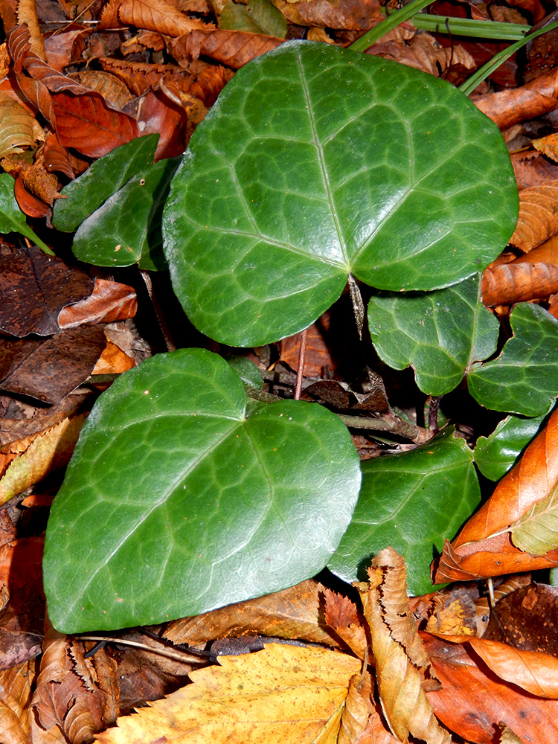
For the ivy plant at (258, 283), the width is 13 cm.
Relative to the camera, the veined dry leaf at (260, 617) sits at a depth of 20 cm.
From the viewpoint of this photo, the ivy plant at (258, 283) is 18 cm away.
